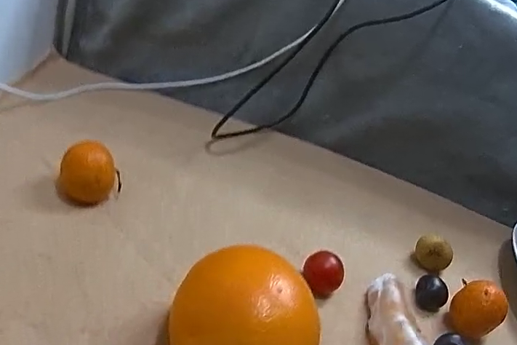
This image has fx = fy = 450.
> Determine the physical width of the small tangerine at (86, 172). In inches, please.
Looks like 1.4 inches.
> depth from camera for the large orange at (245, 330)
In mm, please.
Approximately 161 millimeters.
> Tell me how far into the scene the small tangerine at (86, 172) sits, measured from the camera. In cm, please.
24.4 centimeters, roughly.
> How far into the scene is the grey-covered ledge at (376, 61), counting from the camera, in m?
Maybe 0.336 meters.
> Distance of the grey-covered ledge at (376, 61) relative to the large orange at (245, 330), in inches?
I get 11.0 inches.
